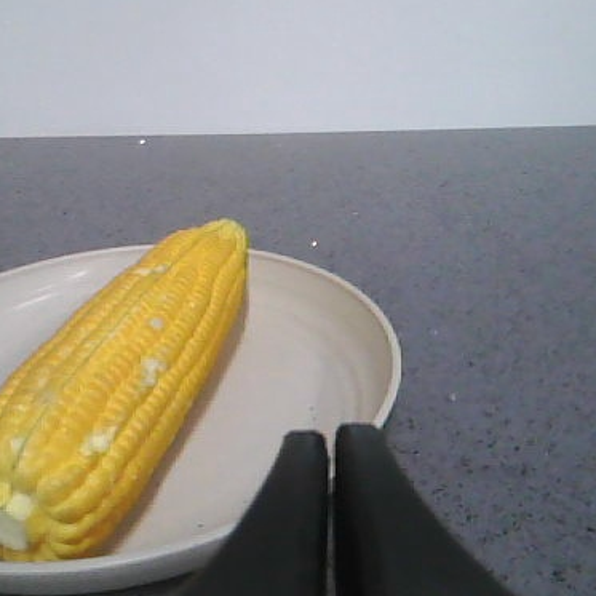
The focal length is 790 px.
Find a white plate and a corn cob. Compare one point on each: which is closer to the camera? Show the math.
White plate: pixel (315, 355), depth ≈ 30.7 cm
Corn cob: pixel (48, 467), depth ≈ 21.1 cm
Comparison: 21.1 < 30.7
Closer to the camera: corn cob
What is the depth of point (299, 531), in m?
0.09
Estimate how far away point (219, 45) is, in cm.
60.0
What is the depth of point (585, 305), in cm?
35.4
